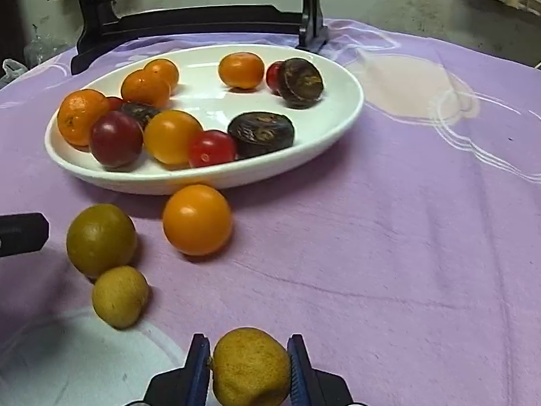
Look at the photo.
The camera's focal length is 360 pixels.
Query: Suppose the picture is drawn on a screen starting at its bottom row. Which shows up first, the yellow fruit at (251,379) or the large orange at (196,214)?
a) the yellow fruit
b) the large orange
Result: a
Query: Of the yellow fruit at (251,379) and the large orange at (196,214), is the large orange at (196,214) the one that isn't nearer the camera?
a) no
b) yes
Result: b
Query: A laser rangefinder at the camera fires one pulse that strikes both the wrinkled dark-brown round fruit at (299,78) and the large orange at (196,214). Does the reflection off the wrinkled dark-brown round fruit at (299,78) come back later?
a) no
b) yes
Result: b
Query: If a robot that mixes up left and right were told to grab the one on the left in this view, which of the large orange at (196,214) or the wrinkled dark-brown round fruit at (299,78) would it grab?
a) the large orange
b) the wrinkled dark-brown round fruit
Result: b
